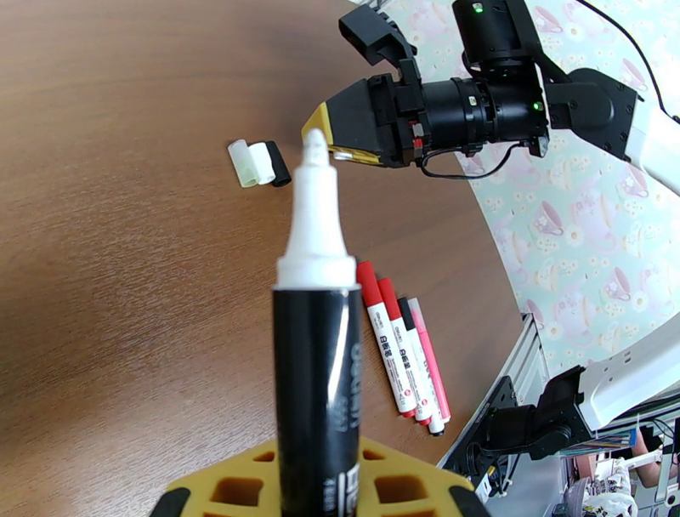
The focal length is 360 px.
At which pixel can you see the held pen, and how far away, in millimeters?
[316,375], 52 millimeters

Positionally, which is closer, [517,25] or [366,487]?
[366,487]

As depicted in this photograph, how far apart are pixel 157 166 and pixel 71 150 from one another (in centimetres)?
6.7

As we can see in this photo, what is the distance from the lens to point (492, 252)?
53.7 cm

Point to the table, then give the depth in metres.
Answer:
[127, 254], 0.195 metres

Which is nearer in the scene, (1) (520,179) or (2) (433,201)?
(2) (433,201)

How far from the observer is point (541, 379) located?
55.3 cm

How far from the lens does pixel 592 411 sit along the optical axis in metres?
0.254

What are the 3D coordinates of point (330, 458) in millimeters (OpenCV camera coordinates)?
(1, 30, 52)

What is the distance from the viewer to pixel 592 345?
1.700ft

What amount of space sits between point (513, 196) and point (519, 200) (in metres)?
0.014

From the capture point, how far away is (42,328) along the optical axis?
0.487 feet

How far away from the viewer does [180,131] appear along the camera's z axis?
0.242 meters

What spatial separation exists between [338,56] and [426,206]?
0.238 metres

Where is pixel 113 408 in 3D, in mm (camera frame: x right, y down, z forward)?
(-117, 77, 162)

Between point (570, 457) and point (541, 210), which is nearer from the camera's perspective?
point (541, 210)

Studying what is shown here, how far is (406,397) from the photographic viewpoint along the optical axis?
0.291 meters

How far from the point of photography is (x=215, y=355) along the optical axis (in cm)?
21.3

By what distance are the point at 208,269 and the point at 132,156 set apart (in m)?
0.098
